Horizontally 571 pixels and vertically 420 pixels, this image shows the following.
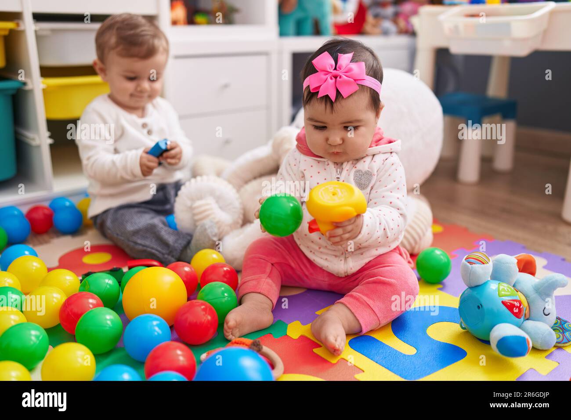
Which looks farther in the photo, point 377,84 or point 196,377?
point 377,84

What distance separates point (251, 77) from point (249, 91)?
0.17ft

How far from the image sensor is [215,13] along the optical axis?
6.89ft

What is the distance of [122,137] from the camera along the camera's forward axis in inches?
58.4

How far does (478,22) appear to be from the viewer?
1777mm

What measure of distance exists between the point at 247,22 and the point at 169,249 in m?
1.16

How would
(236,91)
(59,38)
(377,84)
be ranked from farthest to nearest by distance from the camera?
(236,91)
(59,38)
(377,84)

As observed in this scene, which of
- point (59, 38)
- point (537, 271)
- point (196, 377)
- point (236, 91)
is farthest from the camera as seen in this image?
point (236, 91)

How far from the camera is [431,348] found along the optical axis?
99 cm

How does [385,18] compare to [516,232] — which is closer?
[516,232]

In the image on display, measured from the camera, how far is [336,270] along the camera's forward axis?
1.14 meters

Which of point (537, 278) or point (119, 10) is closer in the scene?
point (537, 278)

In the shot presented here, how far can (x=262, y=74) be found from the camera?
6.77 ft

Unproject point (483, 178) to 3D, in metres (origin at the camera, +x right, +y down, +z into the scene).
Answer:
(0.82, -0.13, 2.17)

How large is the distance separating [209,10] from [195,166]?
0.78m

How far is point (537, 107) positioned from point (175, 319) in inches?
89.9

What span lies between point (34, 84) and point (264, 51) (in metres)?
0.87

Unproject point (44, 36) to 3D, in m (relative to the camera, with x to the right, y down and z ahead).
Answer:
(-0.74, -0.53, 1.60)

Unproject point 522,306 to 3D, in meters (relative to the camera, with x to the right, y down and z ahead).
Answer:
(0.44, 0.18, 0.97)

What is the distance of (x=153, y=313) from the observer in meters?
1.03

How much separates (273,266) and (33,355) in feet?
1.64

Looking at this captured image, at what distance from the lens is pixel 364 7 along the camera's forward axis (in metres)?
2.42

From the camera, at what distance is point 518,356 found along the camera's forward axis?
2.93ft
